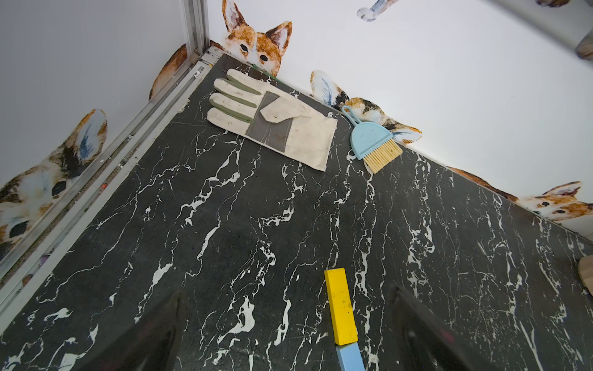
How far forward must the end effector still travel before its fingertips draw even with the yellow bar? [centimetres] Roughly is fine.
13 cm
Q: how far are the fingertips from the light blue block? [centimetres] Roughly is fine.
26 cm
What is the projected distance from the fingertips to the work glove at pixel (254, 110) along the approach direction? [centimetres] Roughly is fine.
36 cm
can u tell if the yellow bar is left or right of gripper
right
